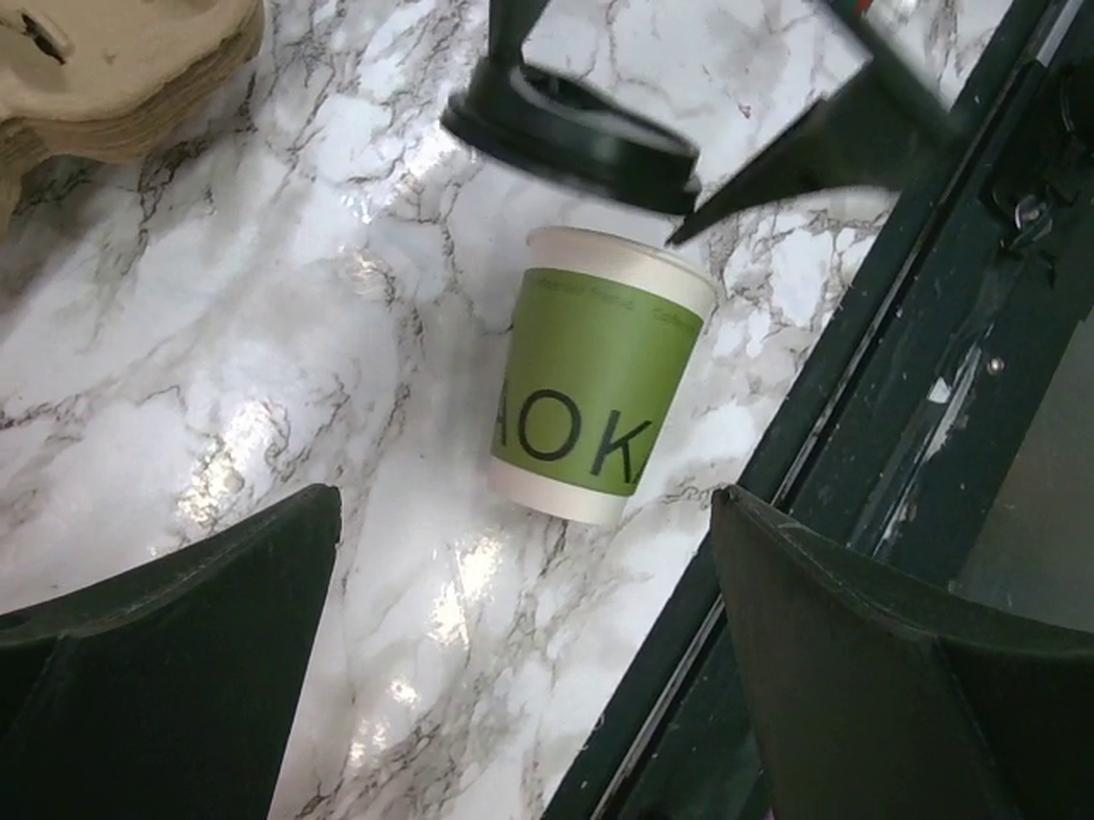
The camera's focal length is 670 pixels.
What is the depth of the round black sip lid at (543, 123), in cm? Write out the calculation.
True size ≈ 7.6 cm
Opposite edges: (459, 94), (694, 176)
Size in the image = √((694 − 459)² + (176 − 94)²) = 249 px
Distance from the camera = focal length × true size / size in the image = 670 × 7.6 / 249 = 20.4 cm
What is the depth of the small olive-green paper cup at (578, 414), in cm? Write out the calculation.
True size ≈ 10.8 cm
Opposite edges: (550, 512), (629, 242)
Size in the image = √((629 − 550)² + (512 − 242)²) = 281 px
Distance from the camera = focal length × true size / size in the image = 670 × 10.8 / 281 = 25.8 cm
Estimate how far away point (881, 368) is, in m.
0.394
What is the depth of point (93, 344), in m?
0.273
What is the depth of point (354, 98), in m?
0.305
